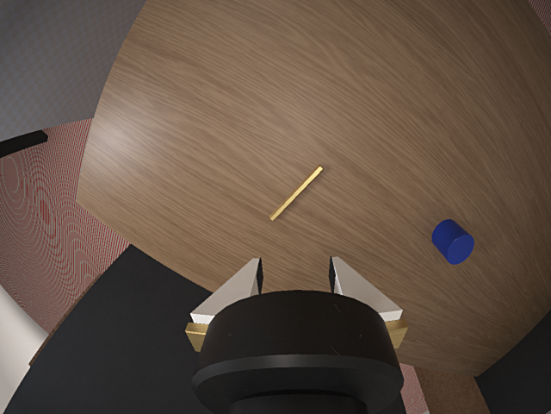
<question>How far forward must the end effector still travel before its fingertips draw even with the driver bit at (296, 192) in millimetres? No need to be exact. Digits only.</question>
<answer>115</answer>
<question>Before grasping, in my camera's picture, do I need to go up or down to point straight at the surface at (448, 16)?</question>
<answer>up</answer>
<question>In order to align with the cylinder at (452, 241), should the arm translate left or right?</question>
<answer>right</answer>
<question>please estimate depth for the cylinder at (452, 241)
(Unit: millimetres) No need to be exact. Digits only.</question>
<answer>234</answer>
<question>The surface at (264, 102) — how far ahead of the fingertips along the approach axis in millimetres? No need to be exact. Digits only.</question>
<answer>122</answer>
